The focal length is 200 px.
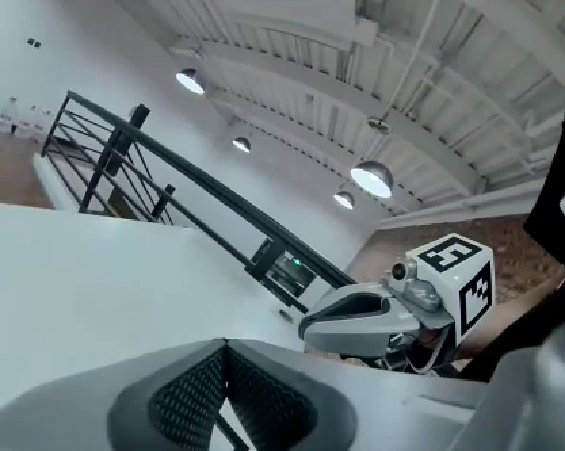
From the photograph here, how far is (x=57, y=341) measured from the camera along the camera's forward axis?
0.114 meters

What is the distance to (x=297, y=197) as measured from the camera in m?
5.340

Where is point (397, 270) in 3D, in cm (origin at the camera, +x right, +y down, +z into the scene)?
(12.3, 4.5, 21.2)

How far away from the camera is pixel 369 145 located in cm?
345.3

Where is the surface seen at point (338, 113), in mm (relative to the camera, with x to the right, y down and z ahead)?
(932, -1755, 3130)

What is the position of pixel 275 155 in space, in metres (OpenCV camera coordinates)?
(-0.134, -1.877, 5.412)

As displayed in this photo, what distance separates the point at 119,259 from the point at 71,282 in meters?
0.127

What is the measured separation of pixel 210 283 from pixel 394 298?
42.6cm

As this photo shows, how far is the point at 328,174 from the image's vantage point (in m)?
5.419

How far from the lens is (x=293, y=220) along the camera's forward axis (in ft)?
17.338

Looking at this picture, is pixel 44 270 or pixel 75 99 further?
pixel 75 99

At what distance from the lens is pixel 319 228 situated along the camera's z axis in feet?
17.317

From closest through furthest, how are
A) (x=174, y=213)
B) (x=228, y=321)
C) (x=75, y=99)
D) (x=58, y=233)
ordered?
(x=58, y=233) → (x=228, y=321) → (x=75, y=99) → (x=174, y=213)

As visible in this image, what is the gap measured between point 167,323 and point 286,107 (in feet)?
14.223

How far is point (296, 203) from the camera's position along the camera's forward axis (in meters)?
5.325

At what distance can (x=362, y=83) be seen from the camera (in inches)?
87.76

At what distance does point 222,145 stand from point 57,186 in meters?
4.662

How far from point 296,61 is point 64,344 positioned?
3.336 meters

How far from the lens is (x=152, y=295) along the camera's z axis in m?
0.300

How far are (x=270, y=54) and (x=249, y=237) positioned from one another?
343.2 centimetres

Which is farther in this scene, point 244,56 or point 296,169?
point 296,169

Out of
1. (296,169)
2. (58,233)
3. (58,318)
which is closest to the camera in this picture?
(58,318)

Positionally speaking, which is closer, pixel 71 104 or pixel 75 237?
pixel 75 237
